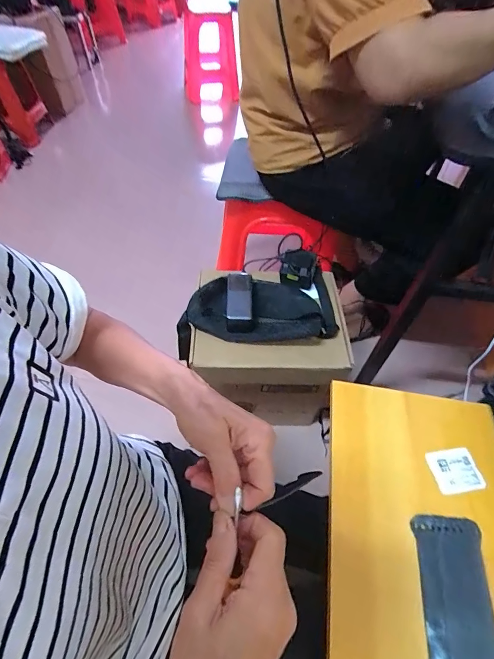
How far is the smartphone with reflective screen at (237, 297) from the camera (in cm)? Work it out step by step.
Edges: (238, 272), (238, 321)
True span ~ 10.3 cm
Span in pixels = 321 - 272 = 49 px
Focal length ~ 350 px
Depth = focal length * true span / span in pixels = 350 * 10.3 / 49 = 73.6 cm
